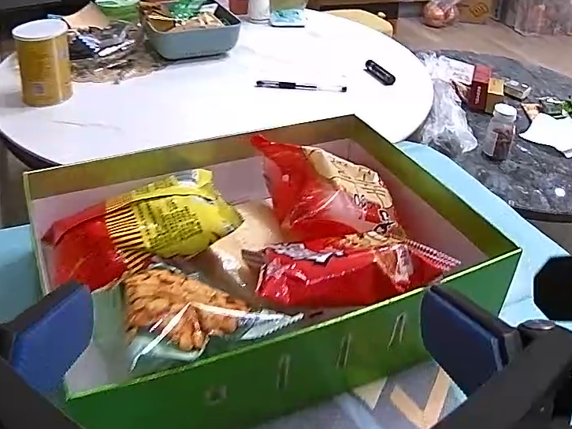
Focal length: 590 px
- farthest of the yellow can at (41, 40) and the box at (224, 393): yellow can
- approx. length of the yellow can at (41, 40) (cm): 13
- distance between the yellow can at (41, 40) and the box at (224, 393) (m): 0.67
